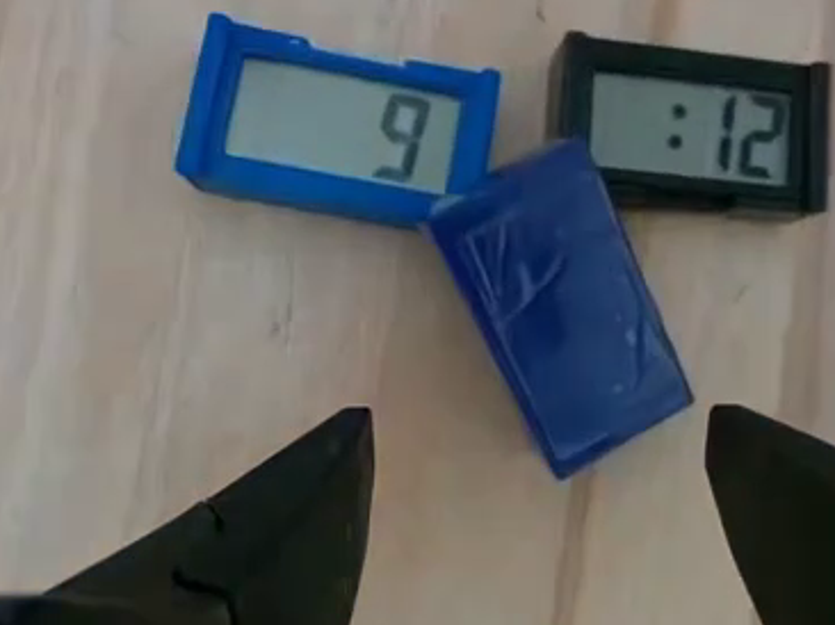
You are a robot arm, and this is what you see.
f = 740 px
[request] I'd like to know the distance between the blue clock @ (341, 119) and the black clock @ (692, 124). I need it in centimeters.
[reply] 8.0 cm.
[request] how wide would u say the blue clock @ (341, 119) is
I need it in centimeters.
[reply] 3.4 cm.
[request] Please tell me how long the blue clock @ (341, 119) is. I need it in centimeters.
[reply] 6.3 cm.
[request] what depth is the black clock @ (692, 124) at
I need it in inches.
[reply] 6.7 in.
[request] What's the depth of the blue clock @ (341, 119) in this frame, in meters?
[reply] 0.158 m.
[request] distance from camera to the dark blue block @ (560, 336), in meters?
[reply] 0.153 m.
